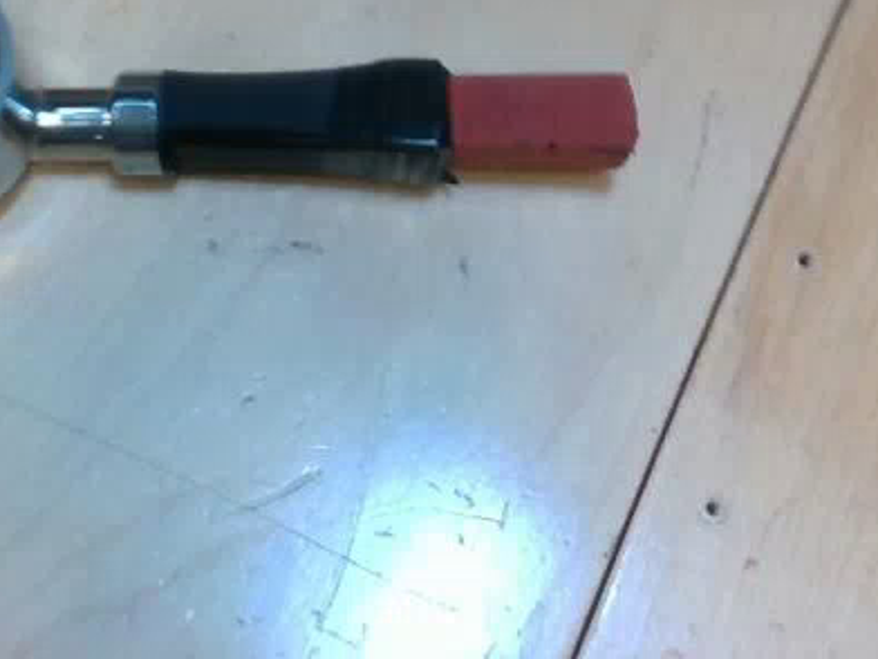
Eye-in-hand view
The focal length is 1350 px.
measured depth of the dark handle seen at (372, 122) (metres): 0.327
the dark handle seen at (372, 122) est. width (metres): 0.025
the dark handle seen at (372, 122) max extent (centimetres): 7.0
